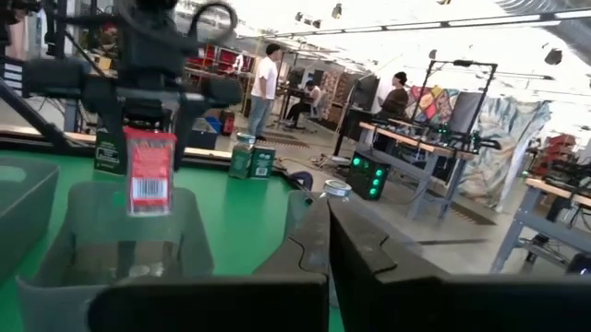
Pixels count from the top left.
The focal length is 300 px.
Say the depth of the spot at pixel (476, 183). 441cm from the camera.
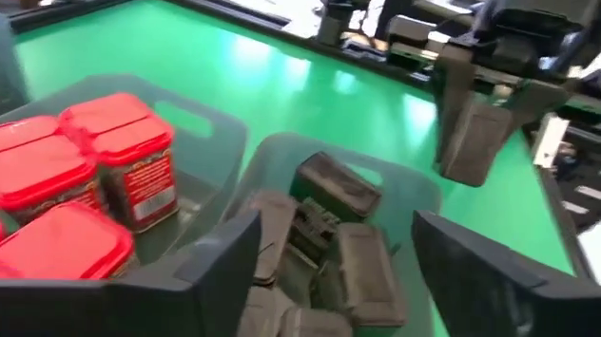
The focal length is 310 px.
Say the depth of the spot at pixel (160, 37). 49cm from the camera.
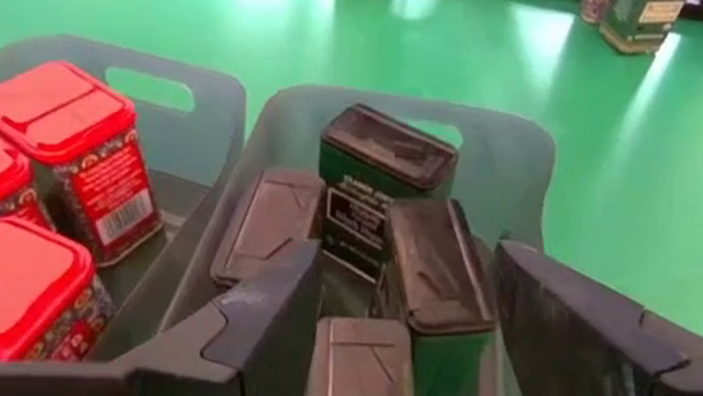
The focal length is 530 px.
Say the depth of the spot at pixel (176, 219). 30cm from the camera.
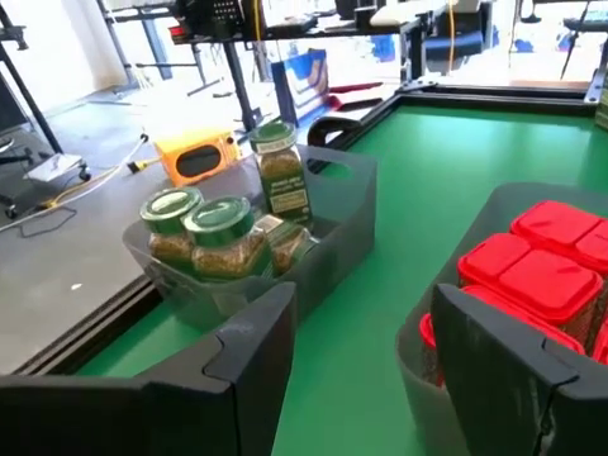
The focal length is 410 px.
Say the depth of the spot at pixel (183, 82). 457cm from the camera.
